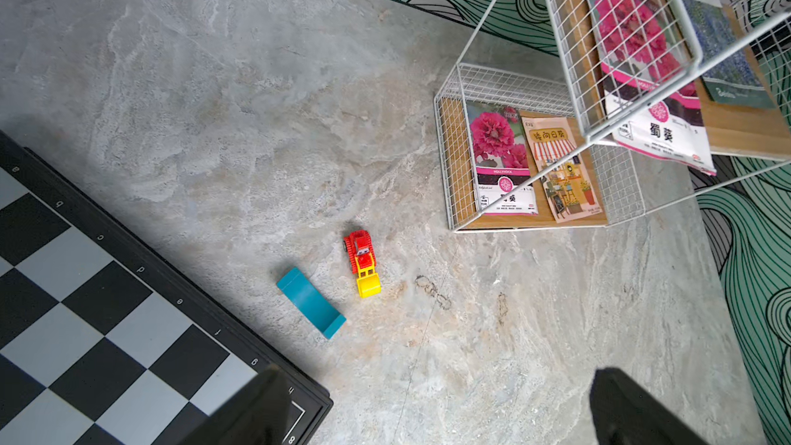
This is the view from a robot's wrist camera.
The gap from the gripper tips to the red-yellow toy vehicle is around 286 millimeters.
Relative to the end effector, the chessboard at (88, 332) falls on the left.
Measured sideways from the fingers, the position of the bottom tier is 101 millimeters to the right.
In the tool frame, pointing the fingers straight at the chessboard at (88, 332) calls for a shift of 275 millimeters to the left and 109 millimeters down.
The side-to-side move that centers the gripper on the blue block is 138 millimeters to the left.
